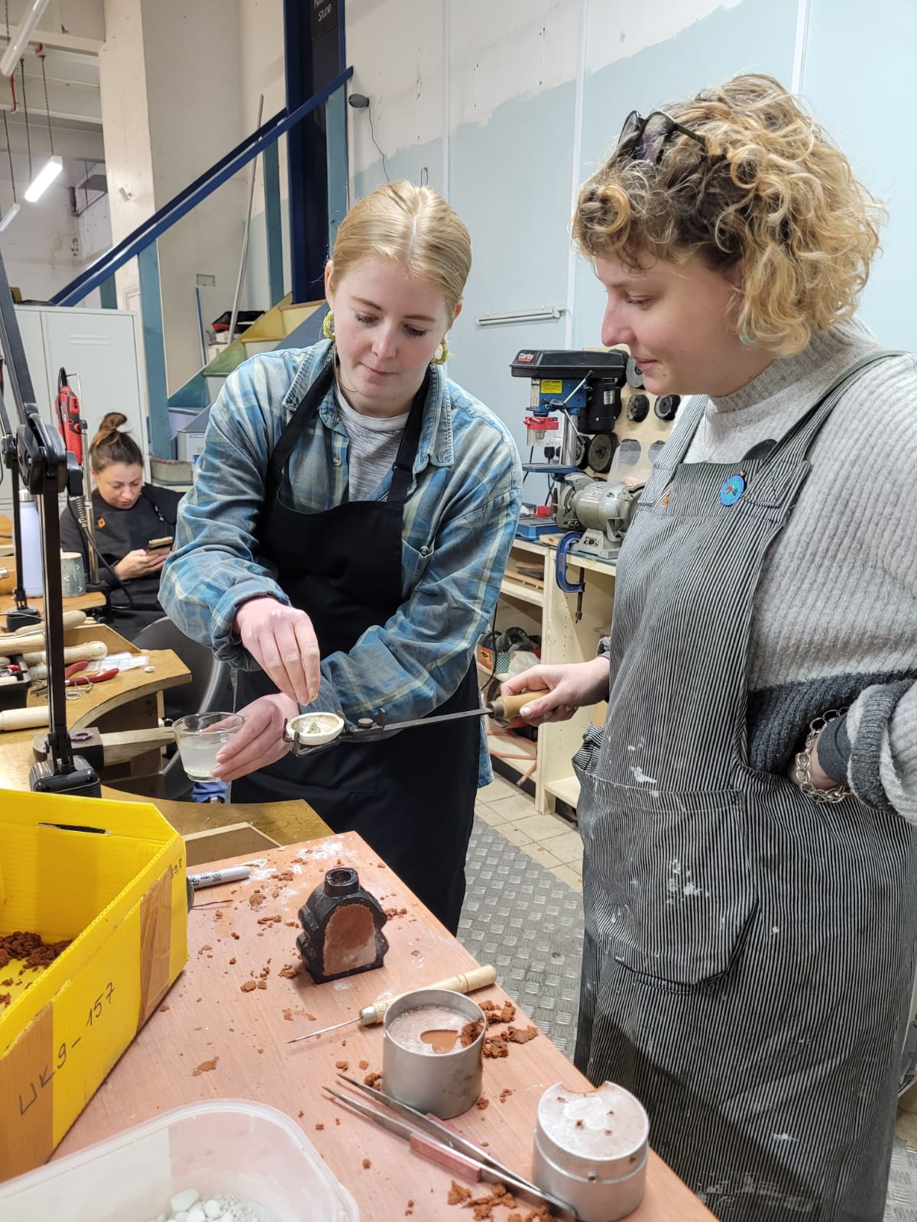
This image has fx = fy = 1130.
Compute the depth of the sunglasses on head at (651, 136) in camera coordinates. Give it in mm.
930 millimeters.
Tell me how far into the scene the silver chain bracelet at (807, 761) sits, measured from the camera. Give it in mm.
928 millimeters.
